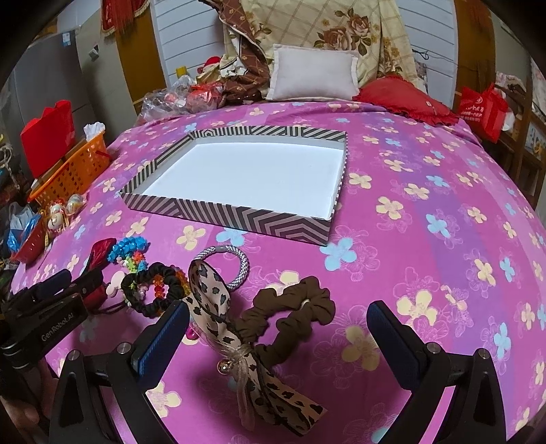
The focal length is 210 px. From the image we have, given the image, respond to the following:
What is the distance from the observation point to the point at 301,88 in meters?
0.717

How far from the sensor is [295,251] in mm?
207

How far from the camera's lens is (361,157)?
1.048 feet

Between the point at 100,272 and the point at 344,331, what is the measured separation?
0.755 feet

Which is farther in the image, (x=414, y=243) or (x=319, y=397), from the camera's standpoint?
(x=414, y=243)

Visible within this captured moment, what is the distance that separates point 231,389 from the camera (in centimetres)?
12.9

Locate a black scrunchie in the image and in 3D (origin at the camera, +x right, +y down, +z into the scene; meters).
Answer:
[160,290], at (-0.115, 0.048, 0.186)

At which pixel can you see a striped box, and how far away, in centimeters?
(218,218), 22.7 centimeters

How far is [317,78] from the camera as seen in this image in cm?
68.9

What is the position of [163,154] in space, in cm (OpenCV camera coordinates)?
(-21.5, -17.1, 34.1)

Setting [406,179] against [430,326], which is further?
[406,179]

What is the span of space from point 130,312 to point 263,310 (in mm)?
148

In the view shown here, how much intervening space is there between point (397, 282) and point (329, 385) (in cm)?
11.0

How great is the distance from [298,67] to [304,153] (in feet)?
2.457

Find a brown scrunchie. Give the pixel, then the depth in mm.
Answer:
(293, 307), 153 mm

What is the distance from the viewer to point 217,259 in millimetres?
210

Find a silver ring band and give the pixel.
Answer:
(235,263)

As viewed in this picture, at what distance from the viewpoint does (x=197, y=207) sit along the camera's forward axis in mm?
223

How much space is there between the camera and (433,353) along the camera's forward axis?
5.5 cm

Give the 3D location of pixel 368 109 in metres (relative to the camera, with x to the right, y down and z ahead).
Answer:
(0.286, -0.410, 0.505)
